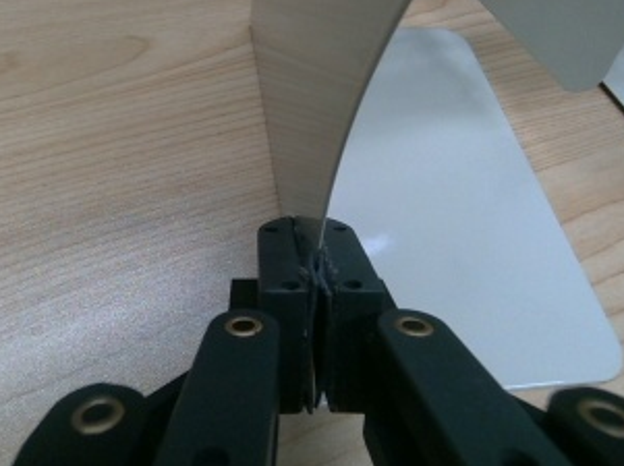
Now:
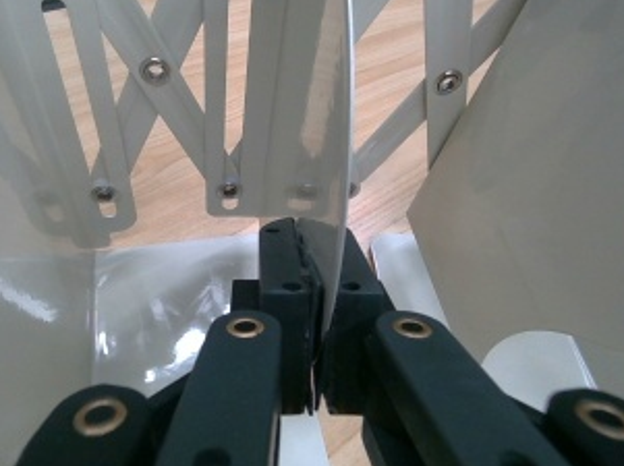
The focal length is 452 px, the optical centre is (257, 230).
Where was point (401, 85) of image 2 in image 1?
out of view
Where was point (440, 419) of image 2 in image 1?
on the gripper
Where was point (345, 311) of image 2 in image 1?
on the gripper
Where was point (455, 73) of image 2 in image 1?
out of view
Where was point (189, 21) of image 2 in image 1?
out of view
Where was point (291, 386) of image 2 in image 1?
on the gripper
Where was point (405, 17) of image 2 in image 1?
out of view
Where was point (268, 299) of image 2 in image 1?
on the gripper
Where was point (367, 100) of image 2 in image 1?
out of view
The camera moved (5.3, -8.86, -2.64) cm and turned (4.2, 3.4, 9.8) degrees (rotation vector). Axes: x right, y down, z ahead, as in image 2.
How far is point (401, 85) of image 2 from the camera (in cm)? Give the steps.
Same point in image 1: out of view, so can't triangulate
Depth by eye ≈ 31.4 cm
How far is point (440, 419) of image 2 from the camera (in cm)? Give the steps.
Same point in image 1: it moves with the camera, so can't triangulate
Depth by eye ≈ 5.2 cm
